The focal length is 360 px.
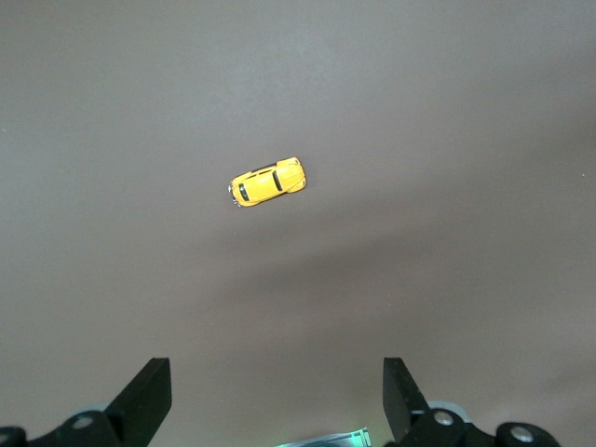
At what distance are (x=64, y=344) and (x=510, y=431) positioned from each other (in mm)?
684

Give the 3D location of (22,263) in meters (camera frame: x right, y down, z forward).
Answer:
(-0.432, 0.055, 0.555)

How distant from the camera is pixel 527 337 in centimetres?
60.3

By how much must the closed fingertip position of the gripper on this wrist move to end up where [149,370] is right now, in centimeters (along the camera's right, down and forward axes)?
(-4.8, -0.7, -2.6)

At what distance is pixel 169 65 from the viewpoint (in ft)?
1.587

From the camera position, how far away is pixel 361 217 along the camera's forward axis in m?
0.544

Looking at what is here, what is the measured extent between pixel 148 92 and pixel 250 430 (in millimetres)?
585

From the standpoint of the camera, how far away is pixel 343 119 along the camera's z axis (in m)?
0.506

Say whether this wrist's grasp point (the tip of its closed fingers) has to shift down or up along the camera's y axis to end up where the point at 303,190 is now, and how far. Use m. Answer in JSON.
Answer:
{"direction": "up", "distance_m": 0.117}

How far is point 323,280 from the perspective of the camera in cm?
57.1

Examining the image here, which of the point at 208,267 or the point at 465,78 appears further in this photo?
the point at 208,267

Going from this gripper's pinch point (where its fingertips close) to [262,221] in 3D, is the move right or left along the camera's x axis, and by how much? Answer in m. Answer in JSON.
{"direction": "left", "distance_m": 0.048}

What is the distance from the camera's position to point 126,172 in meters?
0.521

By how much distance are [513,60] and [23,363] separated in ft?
2.921

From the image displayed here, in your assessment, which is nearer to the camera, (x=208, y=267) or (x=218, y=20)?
(x=218, y=20)

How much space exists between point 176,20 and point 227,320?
0.442m

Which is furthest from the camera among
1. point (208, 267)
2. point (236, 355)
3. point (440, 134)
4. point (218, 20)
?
point (236, 355)

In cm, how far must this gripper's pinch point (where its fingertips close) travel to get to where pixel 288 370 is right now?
48.4

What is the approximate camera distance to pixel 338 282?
572 mm

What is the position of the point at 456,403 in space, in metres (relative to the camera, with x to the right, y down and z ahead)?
(0.278, 0.314, 0.637)

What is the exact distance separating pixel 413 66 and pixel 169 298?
49.9 centimetres

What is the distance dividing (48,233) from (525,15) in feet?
2.435

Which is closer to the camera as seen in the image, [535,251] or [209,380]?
[535,251]

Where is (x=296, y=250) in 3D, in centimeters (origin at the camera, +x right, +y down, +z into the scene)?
(-0.7, 3.6, 55.7)

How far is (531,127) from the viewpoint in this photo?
20.16 inches

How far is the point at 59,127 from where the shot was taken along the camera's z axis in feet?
1.649

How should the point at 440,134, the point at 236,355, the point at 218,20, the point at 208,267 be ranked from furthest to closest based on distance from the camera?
the point at 236,355 > the point at 208,267 > the point at 440,134 > the point at 218,20
